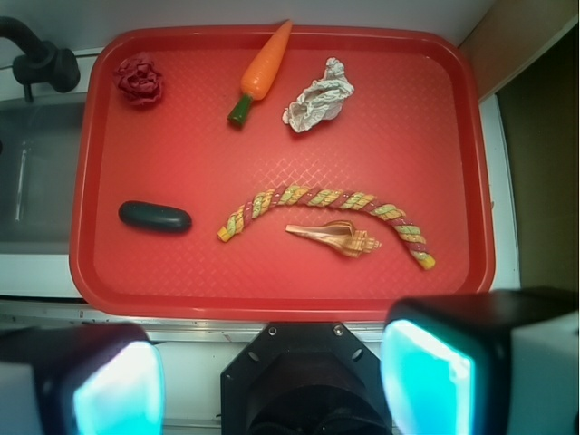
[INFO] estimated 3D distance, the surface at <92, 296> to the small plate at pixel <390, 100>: Can't see any small plate
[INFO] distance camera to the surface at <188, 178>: 27.3cm
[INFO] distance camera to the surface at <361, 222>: 26.6cm
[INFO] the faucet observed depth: 24.2cm
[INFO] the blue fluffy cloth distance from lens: Not in this picture
